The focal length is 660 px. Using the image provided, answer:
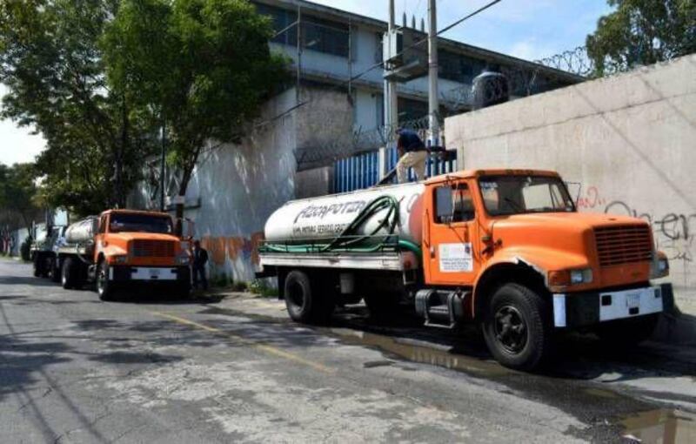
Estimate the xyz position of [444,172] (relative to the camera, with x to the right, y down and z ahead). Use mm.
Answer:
(1898, -971, 13109)

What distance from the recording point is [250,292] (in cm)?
1956

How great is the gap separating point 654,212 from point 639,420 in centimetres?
472

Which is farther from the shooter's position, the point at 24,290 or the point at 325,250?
the point at 24,290

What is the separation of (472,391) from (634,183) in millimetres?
4845

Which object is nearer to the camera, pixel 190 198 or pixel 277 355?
pixel 277 355

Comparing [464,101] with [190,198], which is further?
[190,198]

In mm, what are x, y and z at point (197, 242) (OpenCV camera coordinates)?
(-4846, 656, 21312)

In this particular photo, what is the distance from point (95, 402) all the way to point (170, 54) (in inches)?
535

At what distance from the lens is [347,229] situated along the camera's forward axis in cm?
1080

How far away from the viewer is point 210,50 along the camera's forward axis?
18422mm

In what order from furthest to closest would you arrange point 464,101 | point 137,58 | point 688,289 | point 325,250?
point 137,58, point 464,101, point 325,250, point 688,289

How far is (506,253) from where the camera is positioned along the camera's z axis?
7660 millimetres

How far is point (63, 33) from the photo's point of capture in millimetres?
23000

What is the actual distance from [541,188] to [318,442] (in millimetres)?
5083

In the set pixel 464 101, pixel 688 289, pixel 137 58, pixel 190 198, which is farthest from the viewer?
pixel 190 198

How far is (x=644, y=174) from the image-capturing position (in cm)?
966

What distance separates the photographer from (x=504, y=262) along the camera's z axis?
7594 millimetres

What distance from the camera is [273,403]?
6.26 m

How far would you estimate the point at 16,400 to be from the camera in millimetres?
6461

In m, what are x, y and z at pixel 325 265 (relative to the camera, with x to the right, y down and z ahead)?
(-0.38, 0.75, 11.36)

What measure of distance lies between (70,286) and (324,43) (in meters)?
13.9

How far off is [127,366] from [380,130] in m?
9.40
